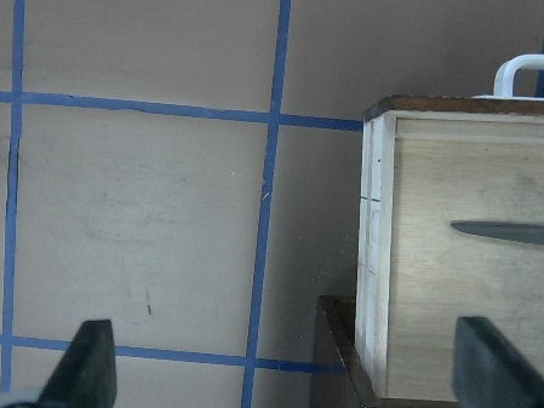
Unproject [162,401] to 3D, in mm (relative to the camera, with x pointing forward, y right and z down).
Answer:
(558, -107, 194)

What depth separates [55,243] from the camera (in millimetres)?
531

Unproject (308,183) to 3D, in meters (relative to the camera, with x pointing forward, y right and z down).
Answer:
(0.531, 0.034, -0.019)

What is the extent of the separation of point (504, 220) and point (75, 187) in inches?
14.52

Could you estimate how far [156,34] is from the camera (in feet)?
1.66

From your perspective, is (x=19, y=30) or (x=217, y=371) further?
(x=217, y=371)

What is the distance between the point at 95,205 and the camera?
1.729ft

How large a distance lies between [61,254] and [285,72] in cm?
27.3

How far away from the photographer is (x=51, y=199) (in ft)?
1.72

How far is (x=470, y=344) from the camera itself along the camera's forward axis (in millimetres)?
136

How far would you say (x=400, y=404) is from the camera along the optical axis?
347 millimetres

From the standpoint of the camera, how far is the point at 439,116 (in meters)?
0.36

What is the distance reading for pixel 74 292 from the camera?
539 mm

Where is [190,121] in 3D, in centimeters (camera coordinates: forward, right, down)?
(51.9, -7.5, -7.6)

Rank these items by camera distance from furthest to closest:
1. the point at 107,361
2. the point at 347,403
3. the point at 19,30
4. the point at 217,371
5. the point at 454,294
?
the point at 217,371, the point at 19,30, the point at 454,294, the point at 347,403, the point at 107,361

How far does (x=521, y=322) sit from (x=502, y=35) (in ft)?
0.84

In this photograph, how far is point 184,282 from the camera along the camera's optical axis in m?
0.54

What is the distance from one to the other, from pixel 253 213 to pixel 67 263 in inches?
7.27

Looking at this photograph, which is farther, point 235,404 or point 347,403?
point 235,404

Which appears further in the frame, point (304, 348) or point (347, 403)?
point (304, 348)

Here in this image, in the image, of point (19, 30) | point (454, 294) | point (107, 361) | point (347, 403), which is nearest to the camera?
point (107, 361)

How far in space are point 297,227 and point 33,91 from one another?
0.904 ft

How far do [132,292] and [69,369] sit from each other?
43.6 cm
